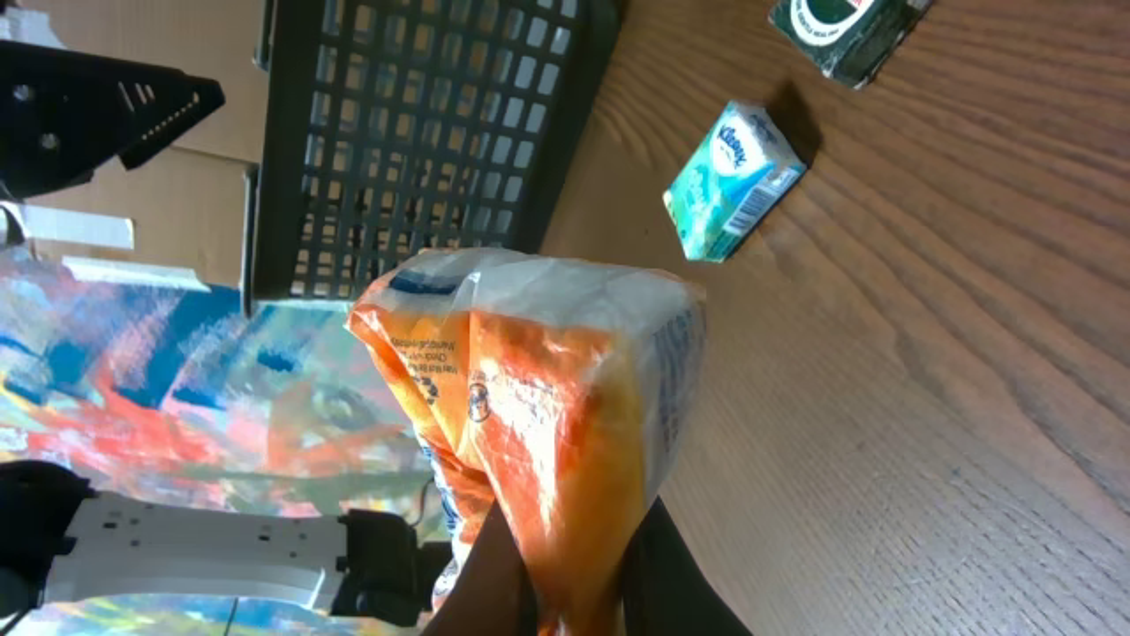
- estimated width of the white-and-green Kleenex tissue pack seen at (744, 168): 5 cm.
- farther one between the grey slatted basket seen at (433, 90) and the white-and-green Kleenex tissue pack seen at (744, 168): The grey slatted basket.
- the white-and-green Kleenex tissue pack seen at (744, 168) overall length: 7 cm.
